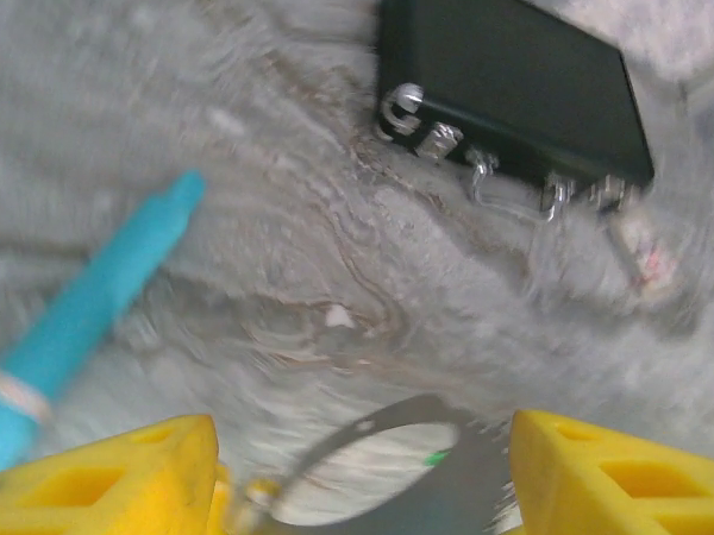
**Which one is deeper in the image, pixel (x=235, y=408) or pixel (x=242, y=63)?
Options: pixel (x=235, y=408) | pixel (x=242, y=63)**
pixel (x=242, y=63)

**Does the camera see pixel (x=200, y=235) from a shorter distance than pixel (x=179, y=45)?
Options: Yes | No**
Yes

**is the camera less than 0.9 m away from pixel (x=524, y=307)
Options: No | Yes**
Yes

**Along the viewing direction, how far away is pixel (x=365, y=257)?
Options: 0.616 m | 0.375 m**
0.375 m

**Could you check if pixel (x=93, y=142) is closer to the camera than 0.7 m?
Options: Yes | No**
Yes

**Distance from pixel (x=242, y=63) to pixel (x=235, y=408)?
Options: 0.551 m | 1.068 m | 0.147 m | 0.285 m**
0.285 m

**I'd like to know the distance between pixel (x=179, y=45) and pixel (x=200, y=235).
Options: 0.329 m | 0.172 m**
0.172 m

